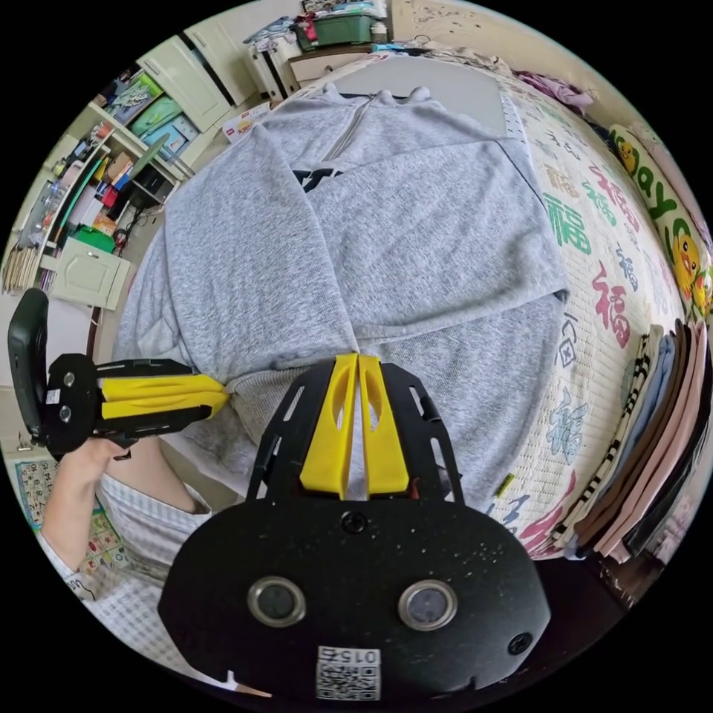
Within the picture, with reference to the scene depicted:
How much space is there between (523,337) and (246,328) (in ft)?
1.023

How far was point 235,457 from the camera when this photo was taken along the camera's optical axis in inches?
8.34

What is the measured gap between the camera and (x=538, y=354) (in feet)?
0.633

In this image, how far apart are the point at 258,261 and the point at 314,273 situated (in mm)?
73

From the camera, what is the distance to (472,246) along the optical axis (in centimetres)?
19.6

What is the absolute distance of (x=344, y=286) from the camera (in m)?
0.202

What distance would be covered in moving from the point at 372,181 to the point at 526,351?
27.6 centimetres

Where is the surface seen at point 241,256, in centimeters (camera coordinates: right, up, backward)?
(-14.5, 12.9, -21.4)

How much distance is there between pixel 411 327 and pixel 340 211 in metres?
0.160

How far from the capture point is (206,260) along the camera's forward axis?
22.9 centimetres

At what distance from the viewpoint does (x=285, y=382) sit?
0.633 feet

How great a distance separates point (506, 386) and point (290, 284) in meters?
0.259

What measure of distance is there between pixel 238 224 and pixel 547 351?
0.436m

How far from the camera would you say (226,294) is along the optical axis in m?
0.212

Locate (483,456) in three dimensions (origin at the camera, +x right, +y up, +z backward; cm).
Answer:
(13.2, -10.1, -19.0)

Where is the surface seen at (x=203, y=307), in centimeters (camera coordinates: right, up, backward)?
(-19.4, 6.9, -21.3)

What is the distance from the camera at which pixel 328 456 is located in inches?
2.64

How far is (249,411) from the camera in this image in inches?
8.00
